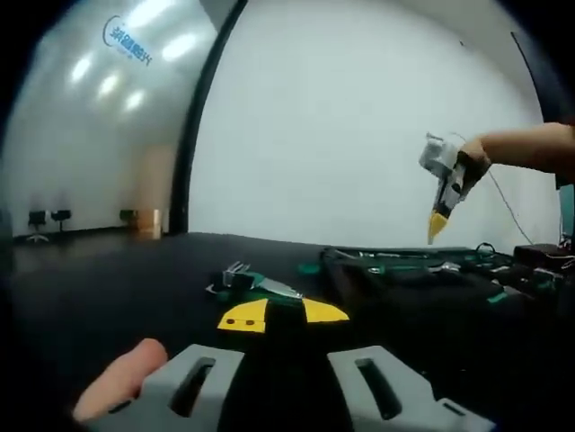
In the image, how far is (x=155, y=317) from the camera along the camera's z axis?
0.413 feet

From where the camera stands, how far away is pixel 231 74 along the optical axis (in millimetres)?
629

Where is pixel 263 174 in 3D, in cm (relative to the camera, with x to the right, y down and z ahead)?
(-9.4, -14.2, 63.6)

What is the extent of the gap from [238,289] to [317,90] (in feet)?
2.351

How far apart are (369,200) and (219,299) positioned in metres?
0.575

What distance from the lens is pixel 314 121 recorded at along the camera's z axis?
2.028ft

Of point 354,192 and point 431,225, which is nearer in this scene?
point 431,225

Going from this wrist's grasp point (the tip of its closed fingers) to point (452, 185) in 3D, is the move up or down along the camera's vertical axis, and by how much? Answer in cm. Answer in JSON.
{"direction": "up", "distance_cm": 10.5}

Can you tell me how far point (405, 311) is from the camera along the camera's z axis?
121mm

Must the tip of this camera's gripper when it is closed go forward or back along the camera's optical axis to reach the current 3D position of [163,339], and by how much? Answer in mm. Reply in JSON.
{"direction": "back", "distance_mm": 25}

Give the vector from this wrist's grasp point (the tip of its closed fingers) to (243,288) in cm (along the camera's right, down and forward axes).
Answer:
(-5.2, 3.2, 7.6)

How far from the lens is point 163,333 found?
0.354 ft

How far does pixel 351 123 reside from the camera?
2.003ft

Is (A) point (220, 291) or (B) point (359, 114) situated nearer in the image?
(A) point (220, 291)

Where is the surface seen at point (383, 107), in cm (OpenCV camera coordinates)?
(36.2, -42.6, 59.8)

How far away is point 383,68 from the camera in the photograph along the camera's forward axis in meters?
0.586

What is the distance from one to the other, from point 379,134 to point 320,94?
0.270 m

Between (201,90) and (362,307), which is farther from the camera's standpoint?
(201,90)

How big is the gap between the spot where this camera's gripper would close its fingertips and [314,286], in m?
0.153

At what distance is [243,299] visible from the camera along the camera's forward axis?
0.197 meters

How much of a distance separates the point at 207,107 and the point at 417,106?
888mm

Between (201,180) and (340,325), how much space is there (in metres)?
0.697

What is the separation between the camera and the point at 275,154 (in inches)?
24.85

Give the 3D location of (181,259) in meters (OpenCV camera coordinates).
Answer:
(-0.194, 0.078, 0.293)

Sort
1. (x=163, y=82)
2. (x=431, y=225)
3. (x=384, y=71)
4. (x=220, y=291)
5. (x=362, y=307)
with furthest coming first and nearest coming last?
(x=384, y=71)
(x=163, y=82)
(x=431, y=225)
(x=220, y=291)
(x=362, y=307)

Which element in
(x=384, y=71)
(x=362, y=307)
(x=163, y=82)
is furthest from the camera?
(x=384, y=71)

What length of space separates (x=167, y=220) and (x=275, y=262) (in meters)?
0.488
